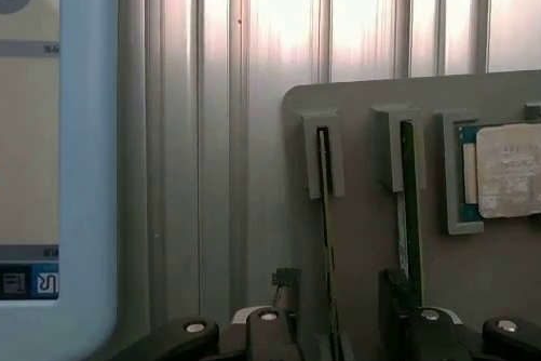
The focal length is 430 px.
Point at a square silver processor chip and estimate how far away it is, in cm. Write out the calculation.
Location: (517, 169)
Endpoints: (514, 124), (520, 216)
Size in pixels = sqrt((520 - 514)**2 + (216 - 124)**2) = 92 px
Actual size ~ 4.3 cm
Distance from the camera = focal length * actual size / size in pixels = 430 * 4.3 / 92 = 20.1 cm
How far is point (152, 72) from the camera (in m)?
0.204
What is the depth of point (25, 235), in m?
0.170
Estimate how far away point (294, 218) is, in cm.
20.8
